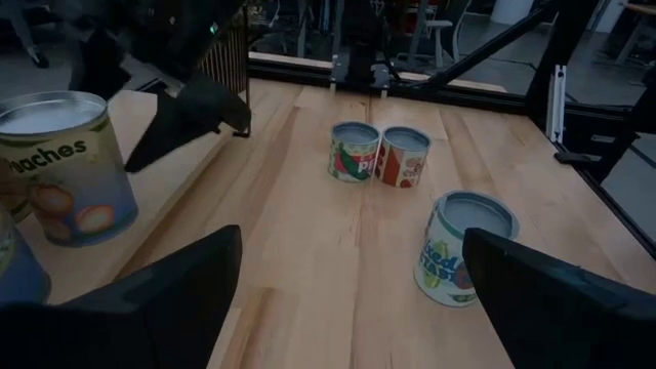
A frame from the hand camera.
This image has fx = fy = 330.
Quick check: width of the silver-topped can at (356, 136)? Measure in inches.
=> About 2.2 inches
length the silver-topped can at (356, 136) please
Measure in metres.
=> About 0.081 metres
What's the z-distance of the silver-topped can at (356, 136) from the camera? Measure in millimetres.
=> About 432 millimetres
